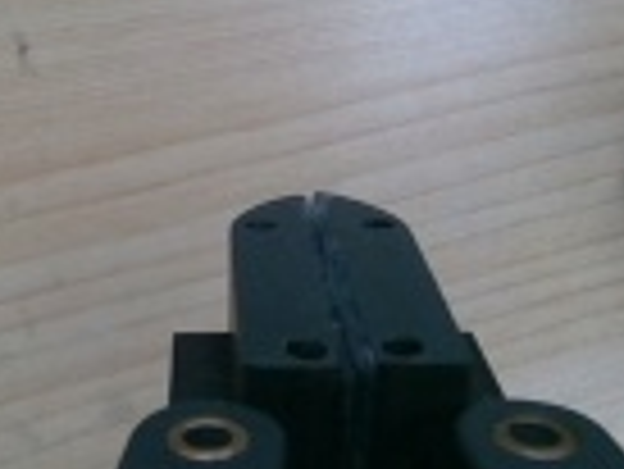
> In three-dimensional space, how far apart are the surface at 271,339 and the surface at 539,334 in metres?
0.120 m
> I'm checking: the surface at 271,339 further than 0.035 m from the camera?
yes
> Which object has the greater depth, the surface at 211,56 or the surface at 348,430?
the surface at 211,56
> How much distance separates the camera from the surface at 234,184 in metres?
0.212 m
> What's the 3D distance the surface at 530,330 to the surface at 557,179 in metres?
0.042 m
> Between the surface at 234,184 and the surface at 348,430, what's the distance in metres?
0.134 m
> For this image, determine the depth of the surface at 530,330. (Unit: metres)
0.196 m
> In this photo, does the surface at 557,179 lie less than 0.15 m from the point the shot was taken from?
no
